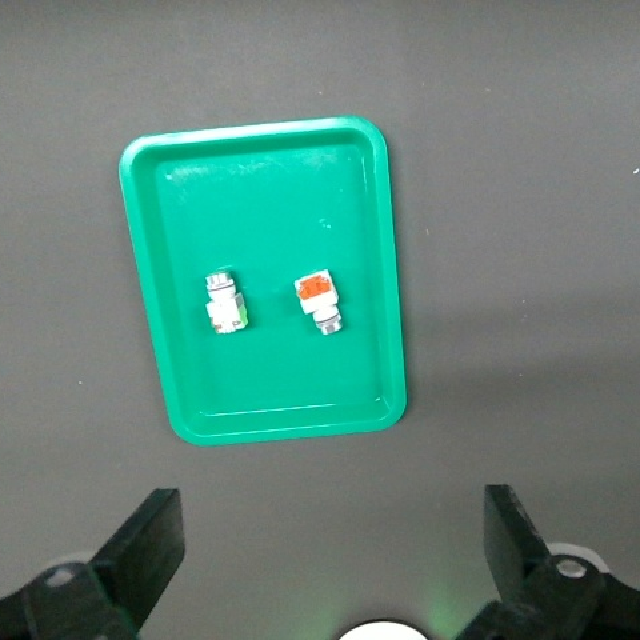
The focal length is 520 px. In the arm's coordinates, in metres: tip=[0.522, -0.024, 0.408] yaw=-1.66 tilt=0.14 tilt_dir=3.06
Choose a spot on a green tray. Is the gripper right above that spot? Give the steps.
Green tray: at (276, 203)
Going straight down, the gripper lands at: (358, 298)
Gap right in the picture ≈ -0.083 m
Gap up in the picture ≈ 0.103 m
Picture right, in the arm's axes = (cos(yaw), sin(yaw)) = (cos(-1.66), sin(-1.66)) = (-0.089, -0.996)
Picture up, in the arm's axes = (-sin(yaw), cos(yaw)) = (0.996, -0.089)
Move = gap right × picture right + gap up × picture up = -0.083 × (-0.089, -0.996) + 0.103 × (0.996, -0.089) = (0.110, 0.074) m
New position = tip + move = (0.522, -0.024) + (0.110, 0.074) = (0.632, 0.050) m
Distance to move = √(0.110² + 0.074²) = 0.133 m
Lined up (within 0.02 m)? 0.133 ≥ 0.02, so no
